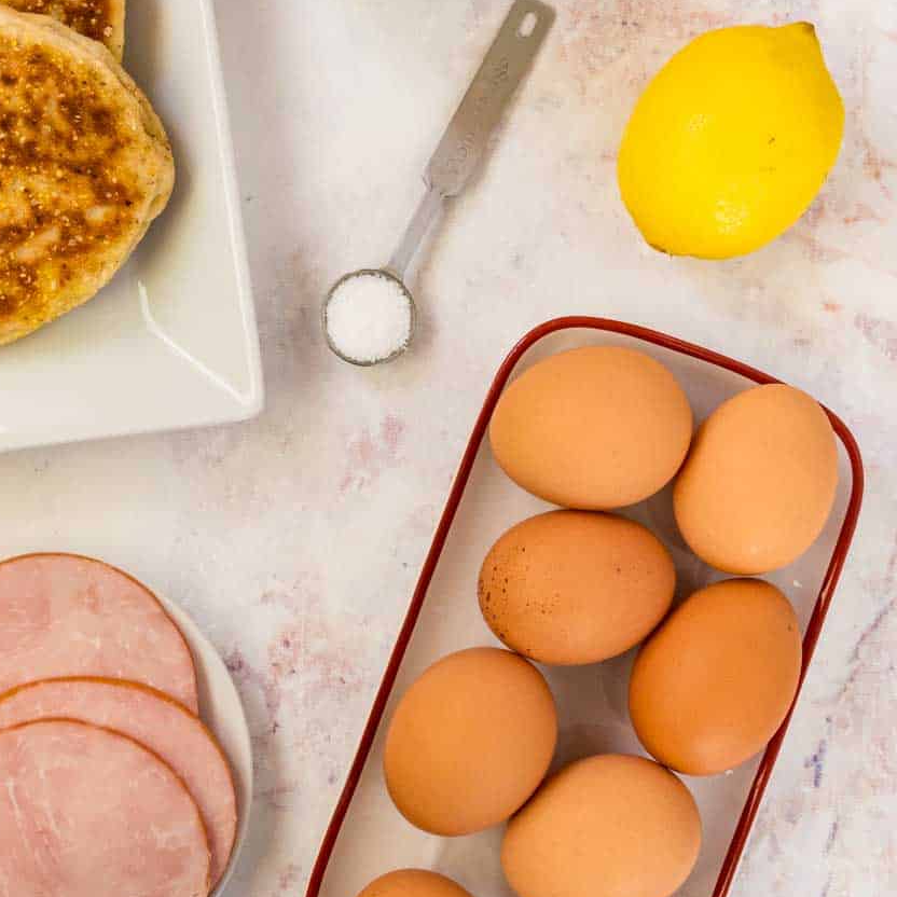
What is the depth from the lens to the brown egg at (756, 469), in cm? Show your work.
Edge pixels: (755, 385), (755, 577)
Physical size across the line of sight: about 5.5 cm
Apparent size = 577 - 385 = 192 px
Focal length: about 2860 px
Depth = focal length * physical size / apparent size = 2860 * 5.5 / 192 = 81.9 cm
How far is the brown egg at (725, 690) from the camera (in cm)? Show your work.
Edge pixels: (714, 583), (714, 775)
Physical size across the line of sight: about 5.5 cm
Apparent size = 775 - 583 = 192 px
Depth = focal length * physical size / apparent size = 2860 * 5.5 / 192 = 81.9 cm
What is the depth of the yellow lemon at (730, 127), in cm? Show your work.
Edge pixels: (730, 26), (730, 259)
Physical size across the line of sight: about 6.8 cm
Apparent size = 259 - 26 = 233 px
Depth = focal length * physical size / apparent size = 2860 * 6.8 / 233 = 83.5 cm
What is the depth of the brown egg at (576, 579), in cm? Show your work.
Edge pixels: (477, 589), (675, 589)
Physical size across the line of sight: about 5.7 cm
Apparent size = 675 - 477 = 198 px
Depth = focal length * physical size / apparent size = 2860 * 5.7 / 198 = 82.3 cm
